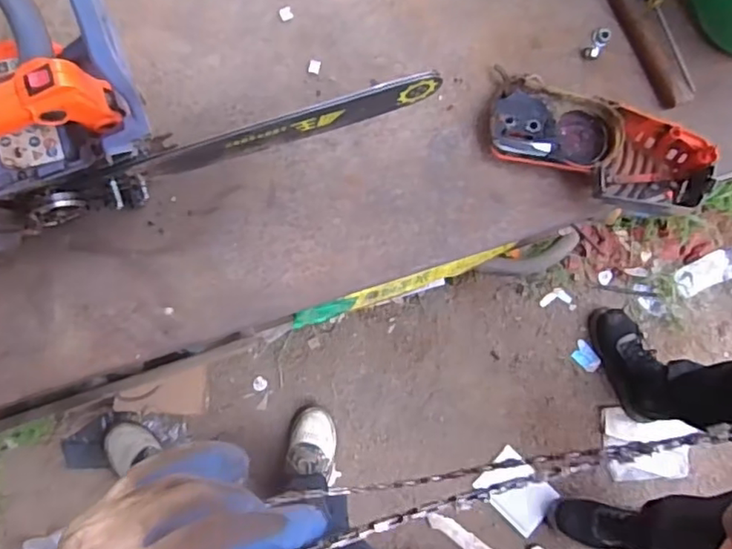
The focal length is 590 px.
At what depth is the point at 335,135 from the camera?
0.596m

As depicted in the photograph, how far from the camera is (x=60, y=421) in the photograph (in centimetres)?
126.1

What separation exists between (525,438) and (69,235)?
1.231 metres

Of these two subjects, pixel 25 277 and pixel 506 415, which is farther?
pixel 506 415

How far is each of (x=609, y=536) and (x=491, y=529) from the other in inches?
10.25

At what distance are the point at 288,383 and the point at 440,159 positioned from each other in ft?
2.919

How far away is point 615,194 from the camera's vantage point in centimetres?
63.6

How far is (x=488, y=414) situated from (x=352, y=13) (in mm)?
1092

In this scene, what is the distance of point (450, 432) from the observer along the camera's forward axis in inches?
56.97

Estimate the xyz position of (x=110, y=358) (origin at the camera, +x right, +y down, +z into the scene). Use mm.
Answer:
(-243, 80, 533)

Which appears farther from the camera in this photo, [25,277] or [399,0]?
[399,0]

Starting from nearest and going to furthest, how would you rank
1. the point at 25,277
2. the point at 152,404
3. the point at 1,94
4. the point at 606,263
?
the point at 1,94 < the point at 25,277 < the point at 152,404 < the point at 606,263

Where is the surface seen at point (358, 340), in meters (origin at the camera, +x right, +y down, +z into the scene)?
(-0.025, 0.158, 1.407)

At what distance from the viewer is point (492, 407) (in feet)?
4.826

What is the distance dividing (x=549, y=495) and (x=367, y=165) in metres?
1.140

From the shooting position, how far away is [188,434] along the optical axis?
4.350 ft

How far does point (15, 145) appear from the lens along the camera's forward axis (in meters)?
0.448

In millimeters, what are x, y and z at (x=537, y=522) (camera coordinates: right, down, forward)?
(399, 591, 1440)

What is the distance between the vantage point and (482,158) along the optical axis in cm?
62.3

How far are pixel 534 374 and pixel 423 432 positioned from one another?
0.315 m

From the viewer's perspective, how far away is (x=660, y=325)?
5.215 feet

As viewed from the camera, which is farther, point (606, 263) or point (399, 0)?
point (606, 263)

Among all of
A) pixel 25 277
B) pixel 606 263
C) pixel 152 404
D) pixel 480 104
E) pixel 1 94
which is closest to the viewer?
pixel 1 94
